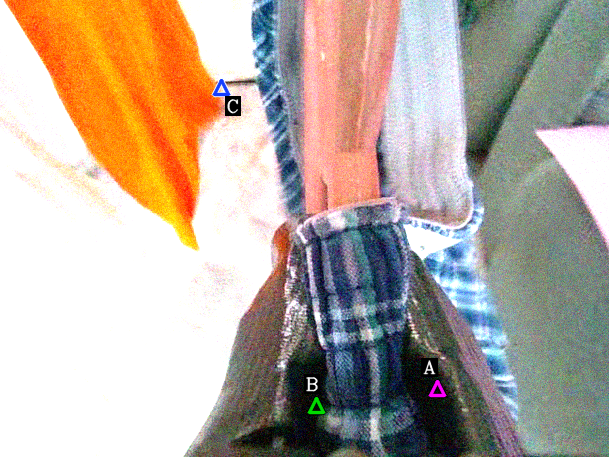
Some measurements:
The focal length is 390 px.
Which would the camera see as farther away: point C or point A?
point C
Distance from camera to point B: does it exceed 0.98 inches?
yes
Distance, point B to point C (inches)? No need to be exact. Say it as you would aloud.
forty-two inches
